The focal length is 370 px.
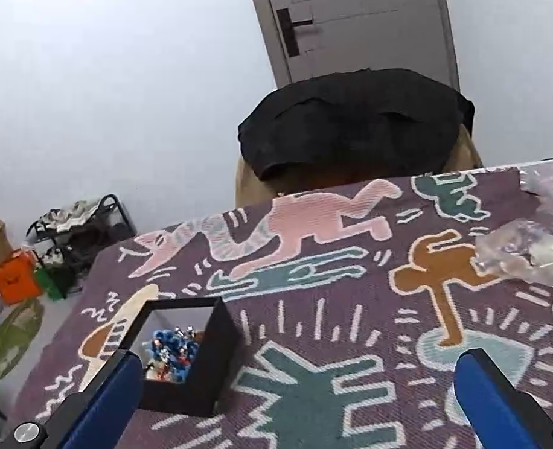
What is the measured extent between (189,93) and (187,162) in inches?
14.60

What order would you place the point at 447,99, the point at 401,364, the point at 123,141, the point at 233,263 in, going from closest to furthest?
1. the point at 401,364
2. the point at 233,263
3. the point at 447,99
4. the point at 123,141

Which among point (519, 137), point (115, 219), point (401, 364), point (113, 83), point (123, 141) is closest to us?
point (401, 364)

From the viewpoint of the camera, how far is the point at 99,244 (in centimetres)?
193.6

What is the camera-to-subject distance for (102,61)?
1.63m

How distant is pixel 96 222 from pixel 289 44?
4.444 feet

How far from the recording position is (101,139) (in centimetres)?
182.9

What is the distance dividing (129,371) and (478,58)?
170.9 cm

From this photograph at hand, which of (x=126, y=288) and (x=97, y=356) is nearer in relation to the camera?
(x=97, y=356)

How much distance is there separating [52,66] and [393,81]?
1802 mm

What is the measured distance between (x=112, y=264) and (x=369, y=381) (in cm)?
51.3

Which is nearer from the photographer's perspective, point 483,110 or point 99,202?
point 483,110

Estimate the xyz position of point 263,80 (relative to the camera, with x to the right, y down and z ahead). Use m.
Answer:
(-0.067, -0.689, 1.689)

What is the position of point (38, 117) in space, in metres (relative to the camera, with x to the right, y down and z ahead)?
(-1.363, -0.626, 1.757)

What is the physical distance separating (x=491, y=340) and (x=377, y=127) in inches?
20.19

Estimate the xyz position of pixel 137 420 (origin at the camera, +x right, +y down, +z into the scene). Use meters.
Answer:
(-0.150, 0.205, 0.335)

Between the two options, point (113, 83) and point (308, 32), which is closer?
point (308, 32)

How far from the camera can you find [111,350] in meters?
0.44

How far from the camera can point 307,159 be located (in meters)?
0.74

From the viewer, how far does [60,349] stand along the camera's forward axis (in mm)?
465

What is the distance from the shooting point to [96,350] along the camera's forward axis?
45.2 centimetres

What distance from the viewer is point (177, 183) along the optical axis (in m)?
1.96

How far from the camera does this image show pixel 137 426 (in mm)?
329
